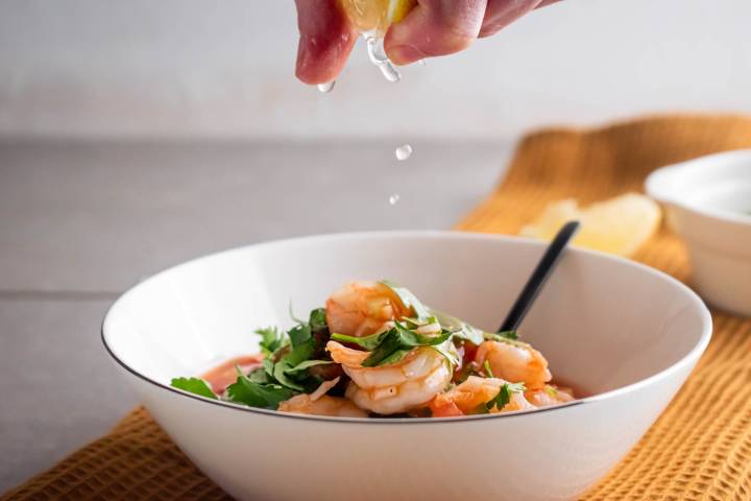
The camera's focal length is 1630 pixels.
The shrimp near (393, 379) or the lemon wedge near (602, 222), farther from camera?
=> The lemon wedge
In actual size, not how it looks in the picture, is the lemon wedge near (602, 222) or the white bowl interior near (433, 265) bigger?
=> The white bowl interior
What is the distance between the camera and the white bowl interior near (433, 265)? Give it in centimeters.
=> 65.0cm
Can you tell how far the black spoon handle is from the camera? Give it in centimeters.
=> 62.3cm
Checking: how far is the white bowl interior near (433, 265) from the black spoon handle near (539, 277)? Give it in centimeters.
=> 4.8cm
